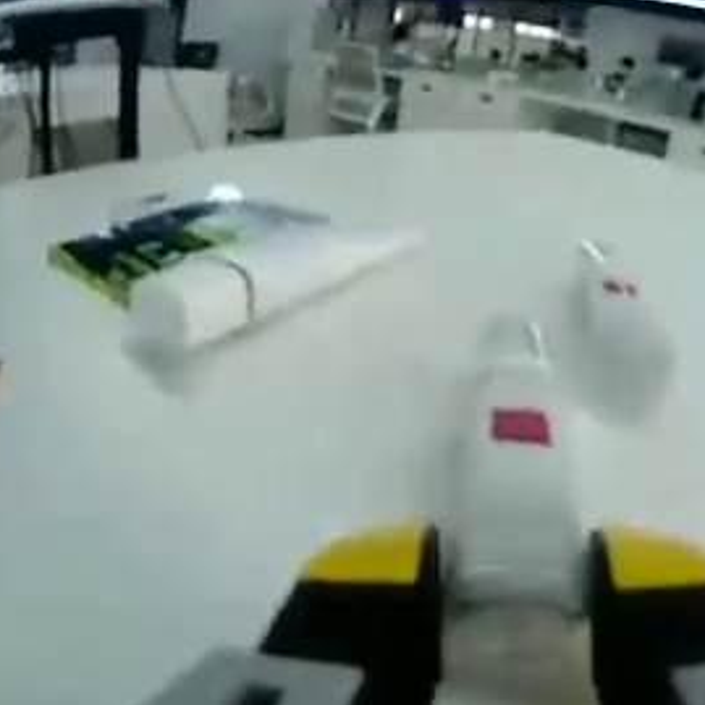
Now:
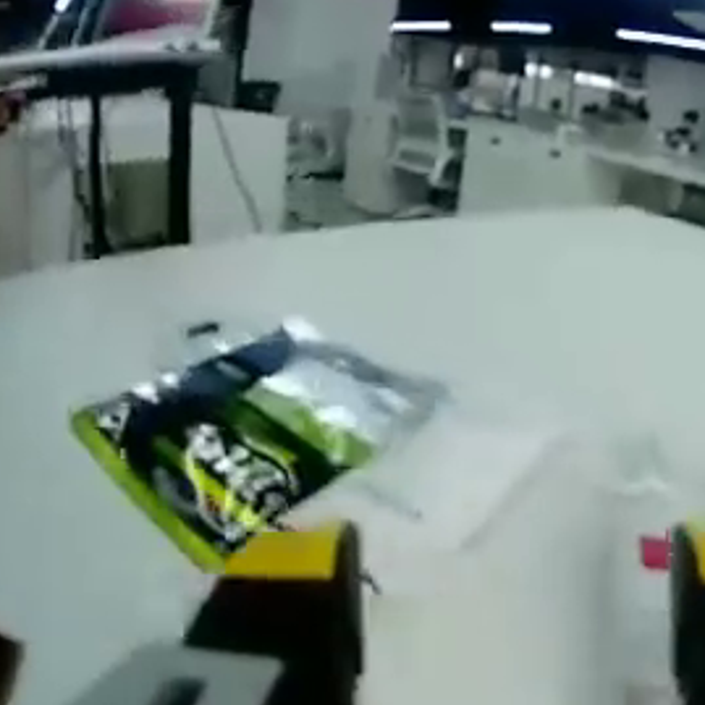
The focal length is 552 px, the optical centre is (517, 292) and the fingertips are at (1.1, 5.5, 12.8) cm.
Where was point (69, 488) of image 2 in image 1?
[45, 294]
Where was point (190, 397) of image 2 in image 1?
[141, 232]
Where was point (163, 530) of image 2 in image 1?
[120, 303]
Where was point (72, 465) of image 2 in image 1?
[47, 282]
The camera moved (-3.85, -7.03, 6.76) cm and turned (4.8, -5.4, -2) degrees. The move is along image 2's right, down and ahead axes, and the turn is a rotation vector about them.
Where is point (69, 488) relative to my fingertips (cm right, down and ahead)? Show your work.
Same point in image 1: (45, 294)
Lens distortion: too large to triangulate
Depth by eye ≈ 15.3 cm
Right of the camera ≈ -17.7 cm
Down from the camera ≈ 7.7 cm
From the fingertips = (right, down, depth) − fingertips = (-17.7, 7.7, 15.3) − (1.1, 5.5, 12.8) = (-18.8, 2.2, 2.5) cm
Between the fingers? no
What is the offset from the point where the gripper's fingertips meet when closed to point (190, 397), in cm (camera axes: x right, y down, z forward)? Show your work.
Same point in image 1: (141, 232)
Lens distortion: too large to triangulate
Depth by eye ≈ 23.1 cm
Right of the camera ≈ -16.0 cm
Down from the camera ≈ 5.1 cm
From the fingertips = (right, down, depth) − fingertips = (-16.0, 5.1, 23.1) − (1.1, 5.5, 12.8) = (-17.1, -0.4, 10.3) cm
Between the fingers? no
